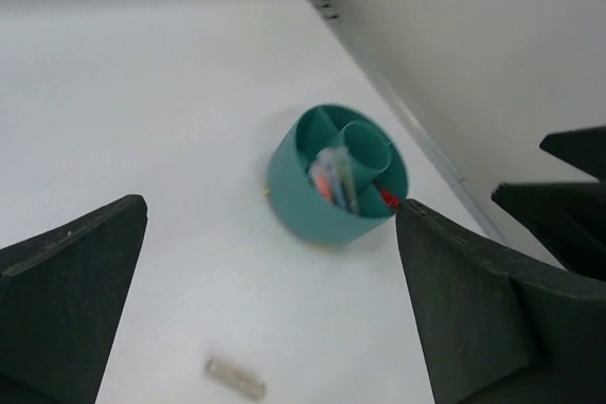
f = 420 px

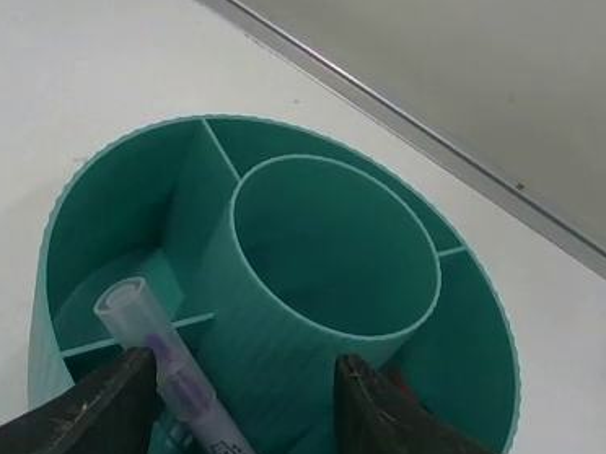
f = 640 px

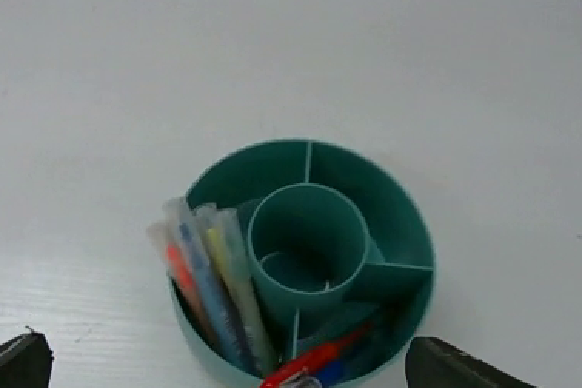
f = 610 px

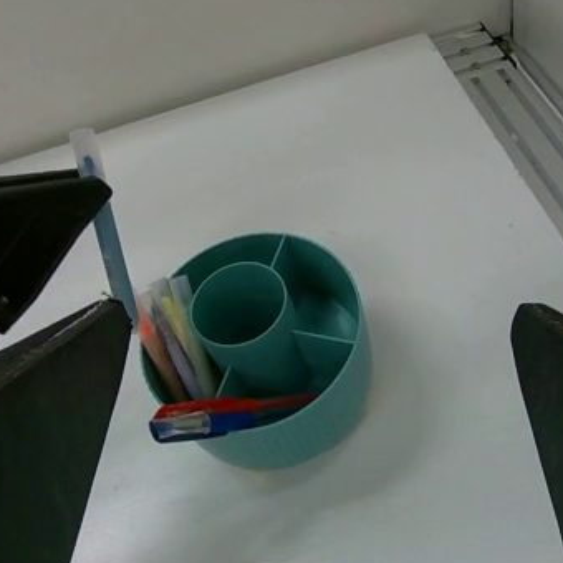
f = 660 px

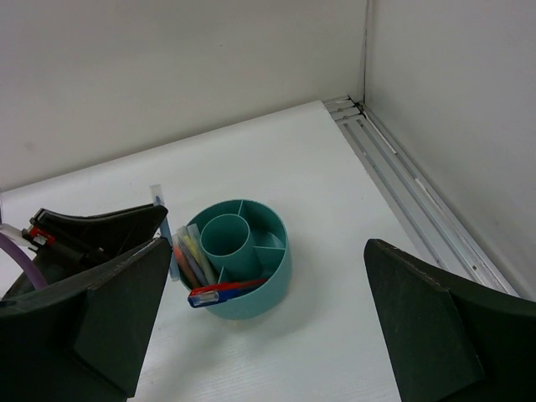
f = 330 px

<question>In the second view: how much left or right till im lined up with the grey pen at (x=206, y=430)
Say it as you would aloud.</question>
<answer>One centimetre left</answer>
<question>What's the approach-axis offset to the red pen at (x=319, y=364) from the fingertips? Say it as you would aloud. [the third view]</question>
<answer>Eight centimetres</answer>
